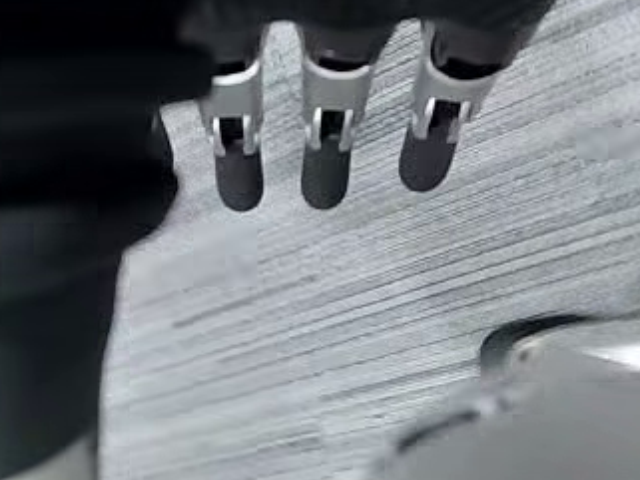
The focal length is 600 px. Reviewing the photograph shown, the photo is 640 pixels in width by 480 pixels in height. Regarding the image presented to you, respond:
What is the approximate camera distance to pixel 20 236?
55 mm

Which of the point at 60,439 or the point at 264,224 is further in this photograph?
the point at 264,224

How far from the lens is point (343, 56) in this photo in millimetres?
121

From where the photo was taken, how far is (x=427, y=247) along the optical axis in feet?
2.04

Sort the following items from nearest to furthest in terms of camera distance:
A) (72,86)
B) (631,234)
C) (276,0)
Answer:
(72,86) → (276,0) → (631,234)

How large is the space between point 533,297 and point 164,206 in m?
0.57

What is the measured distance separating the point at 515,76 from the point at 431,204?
13.8cm

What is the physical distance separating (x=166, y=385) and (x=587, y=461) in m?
0.62

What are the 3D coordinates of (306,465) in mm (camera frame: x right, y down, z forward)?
(-15, 246, 646)

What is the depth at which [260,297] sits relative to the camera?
671mm

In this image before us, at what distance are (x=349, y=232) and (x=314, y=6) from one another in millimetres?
567

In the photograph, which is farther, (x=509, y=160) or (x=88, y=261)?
(x=509, y=160)

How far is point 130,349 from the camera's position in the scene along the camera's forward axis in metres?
0.72

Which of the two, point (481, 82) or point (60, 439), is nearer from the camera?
point (60, 439)

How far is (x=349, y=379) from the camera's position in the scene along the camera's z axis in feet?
2.09

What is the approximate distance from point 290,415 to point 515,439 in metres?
0.52

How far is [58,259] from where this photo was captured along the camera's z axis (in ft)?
0.19

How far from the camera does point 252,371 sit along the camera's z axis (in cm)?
67.1

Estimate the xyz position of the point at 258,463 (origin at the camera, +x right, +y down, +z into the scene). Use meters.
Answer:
(-0.070, 0.253, 0.664)

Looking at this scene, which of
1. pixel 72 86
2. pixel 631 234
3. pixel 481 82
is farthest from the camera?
pixel 631 234

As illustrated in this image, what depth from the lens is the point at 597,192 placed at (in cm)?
58.3

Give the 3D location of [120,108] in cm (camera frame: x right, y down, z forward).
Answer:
(-2.0, -1.3, 6.0)

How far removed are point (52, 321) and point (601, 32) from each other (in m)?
0.62
